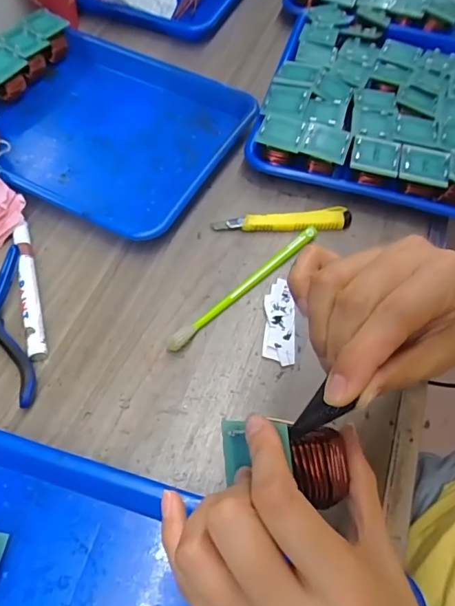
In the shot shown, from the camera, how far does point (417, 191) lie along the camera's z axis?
451 millimetres

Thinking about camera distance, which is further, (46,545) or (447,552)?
(447,552)

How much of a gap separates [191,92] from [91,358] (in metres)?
0.355

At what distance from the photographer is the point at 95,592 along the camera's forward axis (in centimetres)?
28.5

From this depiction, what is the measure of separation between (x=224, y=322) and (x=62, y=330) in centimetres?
13.8

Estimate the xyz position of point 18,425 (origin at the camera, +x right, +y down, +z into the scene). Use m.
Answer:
(-0.158, 0.092, 0.336)

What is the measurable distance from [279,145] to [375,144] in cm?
9.8

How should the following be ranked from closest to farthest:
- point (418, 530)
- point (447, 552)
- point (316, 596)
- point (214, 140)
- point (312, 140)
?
point (316, 596) → point (447, 552) → point (418, 530) → point (312, 140) → point (214, 140)

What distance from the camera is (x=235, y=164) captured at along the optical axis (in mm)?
488

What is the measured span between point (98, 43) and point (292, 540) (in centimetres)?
61.6

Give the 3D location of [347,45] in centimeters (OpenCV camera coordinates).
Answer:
(15.0, -32.1, 55.0)

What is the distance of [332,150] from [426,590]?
0.382 m

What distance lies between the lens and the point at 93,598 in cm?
28.3

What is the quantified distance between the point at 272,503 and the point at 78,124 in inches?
19.65

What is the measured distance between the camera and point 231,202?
46.8cm

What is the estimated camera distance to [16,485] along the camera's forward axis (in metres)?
0.312

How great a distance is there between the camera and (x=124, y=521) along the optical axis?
30.3 centimetres

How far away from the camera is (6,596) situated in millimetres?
281

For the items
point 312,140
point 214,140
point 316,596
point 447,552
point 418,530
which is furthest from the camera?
point 214,140

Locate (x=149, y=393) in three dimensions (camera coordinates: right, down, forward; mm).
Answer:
(-63, 72, 356)

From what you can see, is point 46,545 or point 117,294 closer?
point 46,545

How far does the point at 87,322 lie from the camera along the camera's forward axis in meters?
0.383

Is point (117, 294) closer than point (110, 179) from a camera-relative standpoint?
Yes
